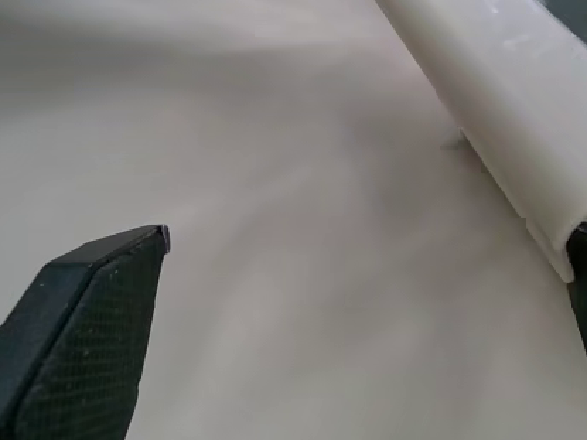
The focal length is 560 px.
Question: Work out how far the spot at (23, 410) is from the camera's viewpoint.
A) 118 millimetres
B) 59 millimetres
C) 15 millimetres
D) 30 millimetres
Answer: B)

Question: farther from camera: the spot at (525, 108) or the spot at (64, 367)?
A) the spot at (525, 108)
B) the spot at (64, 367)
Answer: A)

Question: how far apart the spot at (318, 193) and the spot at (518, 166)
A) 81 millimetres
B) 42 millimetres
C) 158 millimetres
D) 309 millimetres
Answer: C)

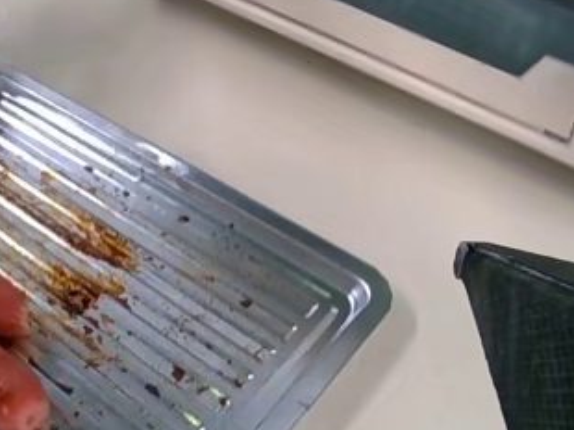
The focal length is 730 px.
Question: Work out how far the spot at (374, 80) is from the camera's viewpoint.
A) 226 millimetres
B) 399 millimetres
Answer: B)

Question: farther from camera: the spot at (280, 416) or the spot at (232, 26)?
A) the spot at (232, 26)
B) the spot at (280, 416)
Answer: A)

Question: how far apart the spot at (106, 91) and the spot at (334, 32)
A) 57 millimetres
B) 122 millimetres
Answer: B)

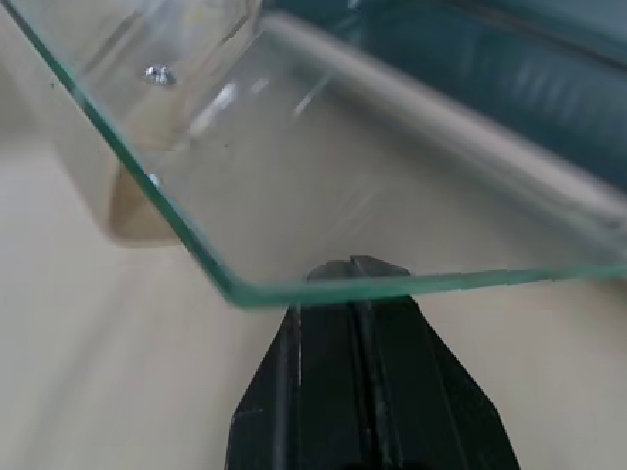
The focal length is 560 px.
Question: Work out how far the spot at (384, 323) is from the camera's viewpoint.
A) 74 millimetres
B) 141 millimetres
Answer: A)

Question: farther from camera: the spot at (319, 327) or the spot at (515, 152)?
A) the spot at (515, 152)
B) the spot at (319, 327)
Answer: A)

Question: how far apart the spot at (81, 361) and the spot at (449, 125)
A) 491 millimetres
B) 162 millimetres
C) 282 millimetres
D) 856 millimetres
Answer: B)

